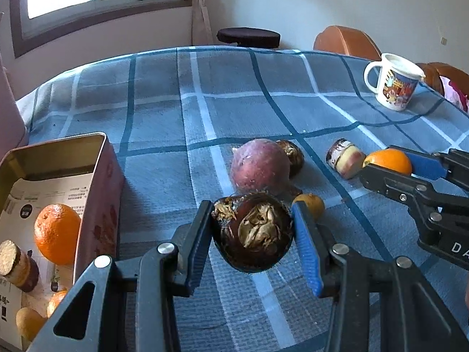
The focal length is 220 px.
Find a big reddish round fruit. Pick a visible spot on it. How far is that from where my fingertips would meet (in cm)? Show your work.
Where the fingertips would meet: pixel (250, 206), depth ≈ 13.1 cm
Big reddish round fruit: pixel (260, 166), depth ≈ 15.7 cm
Ahead = object depth - fingertip depth = 15.7 - 13.1 = 2.6 cm
Right of the fingertips ≈ 0.7 cm
Down from the fingertips ≈ -2.2 cm
Total distance = sqrt(ahead^2 + right^2 + down^2) = sqrt(2.6^2 + 0.7^2 + (-2.2)^2) = 3.5 cm
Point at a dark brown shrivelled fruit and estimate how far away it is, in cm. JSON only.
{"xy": [253, 231], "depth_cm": 9.7}
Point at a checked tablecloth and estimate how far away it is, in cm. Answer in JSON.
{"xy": [213, 102], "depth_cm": 29.9}
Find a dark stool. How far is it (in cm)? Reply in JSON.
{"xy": [249, 36], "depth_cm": 185.7}
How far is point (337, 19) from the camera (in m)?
2.02
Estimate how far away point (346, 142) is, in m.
0.21
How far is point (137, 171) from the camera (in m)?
0.20
